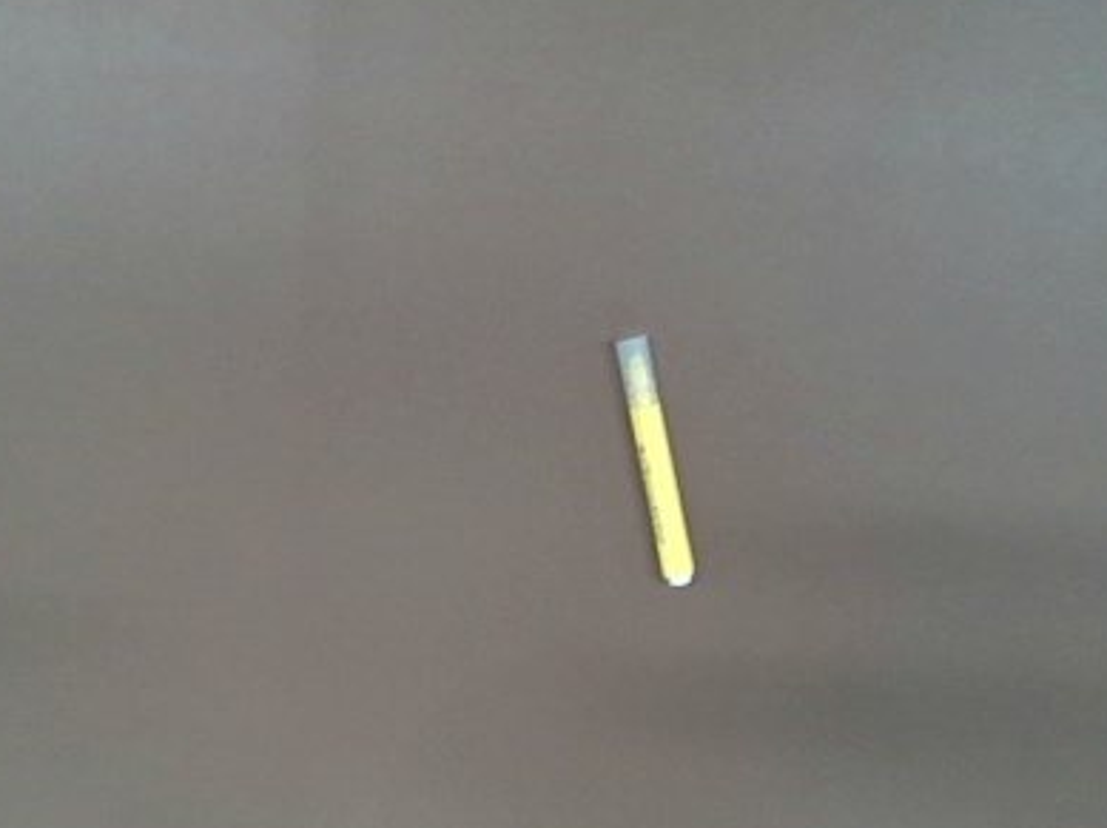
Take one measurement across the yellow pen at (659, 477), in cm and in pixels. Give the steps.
Physical size ≈ 13.3 cm
Opposite edges: (630, 336), (681, 584)
Apparent size = √((681 − 630)² + (584 − 336)²) = 253 px
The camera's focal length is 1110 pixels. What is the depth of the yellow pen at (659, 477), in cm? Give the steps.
Depth = focal length × physical size ÷ apparent size = 1110 × 13.3 ÷ 253 = 58.4 cm
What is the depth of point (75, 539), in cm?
59.9
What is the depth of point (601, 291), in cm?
55.2
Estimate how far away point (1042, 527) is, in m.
0.568
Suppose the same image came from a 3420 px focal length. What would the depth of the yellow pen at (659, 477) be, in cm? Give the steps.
Depth = focal length × physical size ÷ apparent size = 3420 × 13.3 ÷ 253 = 179.8 cm
